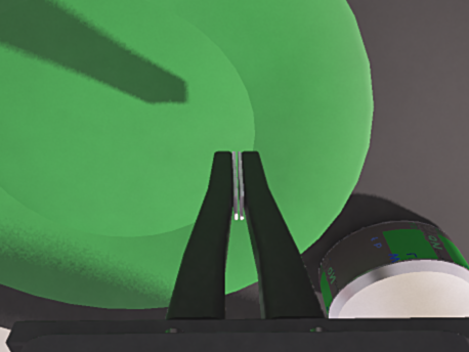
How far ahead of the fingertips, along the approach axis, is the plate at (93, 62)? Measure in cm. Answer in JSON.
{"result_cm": 2.8}
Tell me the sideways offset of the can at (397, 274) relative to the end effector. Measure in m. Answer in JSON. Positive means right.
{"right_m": 0.084}
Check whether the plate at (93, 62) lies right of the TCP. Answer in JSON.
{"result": false}
